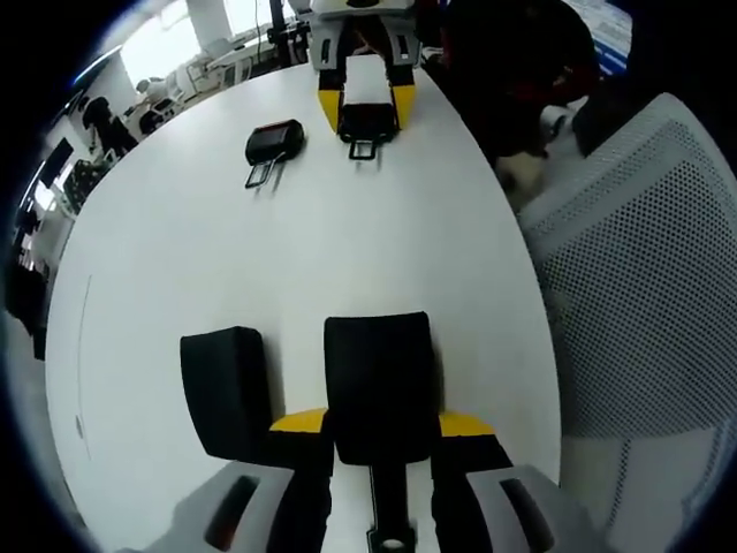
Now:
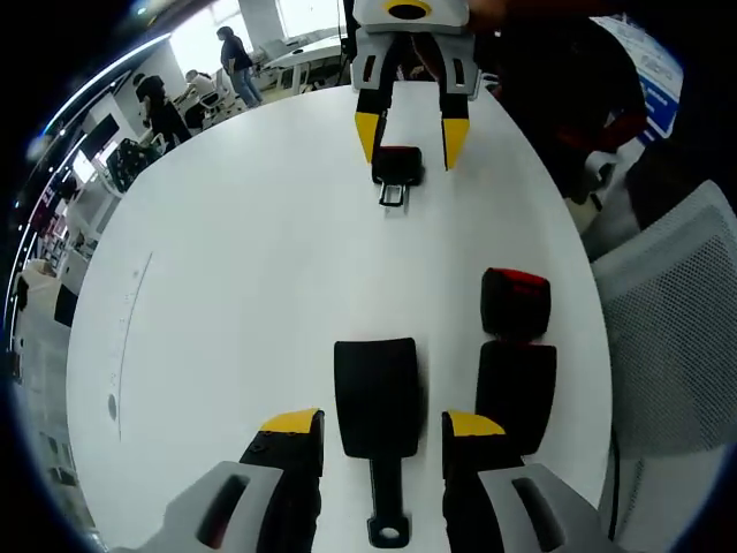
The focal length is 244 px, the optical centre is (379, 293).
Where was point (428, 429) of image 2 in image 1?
hidden
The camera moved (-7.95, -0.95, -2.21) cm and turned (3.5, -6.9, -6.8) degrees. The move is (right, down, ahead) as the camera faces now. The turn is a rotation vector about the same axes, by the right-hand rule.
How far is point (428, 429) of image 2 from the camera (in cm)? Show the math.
In image 1: hidden, so can't triangulate
Depth by eye ≈ 14.2 cm
